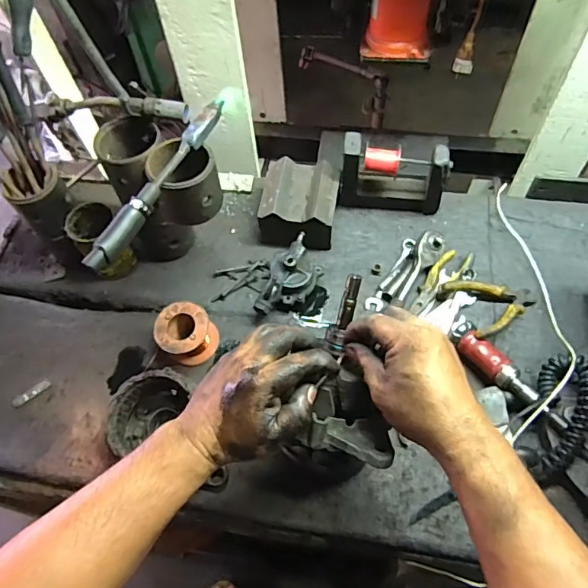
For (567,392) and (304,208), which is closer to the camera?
(567,392)

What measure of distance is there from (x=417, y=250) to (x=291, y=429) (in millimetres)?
435

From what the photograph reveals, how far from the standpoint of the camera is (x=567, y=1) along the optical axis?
0.951 metres

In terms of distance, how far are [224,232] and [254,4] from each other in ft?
1.788

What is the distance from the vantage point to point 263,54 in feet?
3.780

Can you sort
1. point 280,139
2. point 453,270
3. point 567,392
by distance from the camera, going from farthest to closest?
point 280,139 → point 453,270 → point 567,392

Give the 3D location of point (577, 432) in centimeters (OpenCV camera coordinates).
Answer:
(34.8, 17.0, 59.7)

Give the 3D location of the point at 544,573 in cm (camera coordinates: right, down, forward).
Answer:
(16.6, 18.5, 32.1)

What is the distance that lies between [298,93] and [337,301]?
1.950 m

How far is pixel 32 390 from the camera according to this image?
74.5 cm

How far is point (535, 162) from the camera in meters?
0.937

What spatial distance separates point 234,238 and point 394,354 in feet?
1.677

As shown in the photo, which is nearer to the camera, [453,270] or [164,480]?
[164,480]

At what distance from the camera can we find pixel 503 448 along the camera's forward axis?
36.7 cm

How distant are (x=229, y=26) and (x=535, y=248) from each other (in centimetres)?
62.9

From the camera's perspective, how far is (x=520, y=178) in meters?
0.980

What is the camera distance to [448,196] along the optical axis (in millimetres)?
867

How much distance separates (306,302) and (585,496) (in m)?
0.445

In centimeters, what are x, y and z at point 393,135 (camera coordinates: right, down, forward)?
(25.2, -40.2, 123.1)

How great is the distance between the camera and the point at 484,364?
0.670 meters

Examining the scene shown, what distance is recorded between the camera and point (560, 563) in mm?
325

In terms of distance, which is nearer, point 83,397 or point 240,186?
point 83,397

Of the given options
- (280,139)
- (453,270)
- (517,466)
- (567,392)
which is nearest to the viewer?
(517,466)
